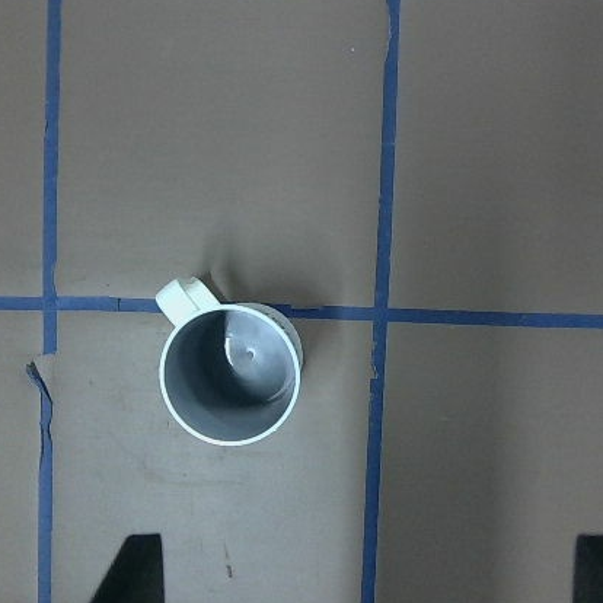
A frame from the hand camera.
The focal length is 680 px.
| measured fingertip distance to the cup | 13.3 inches. |
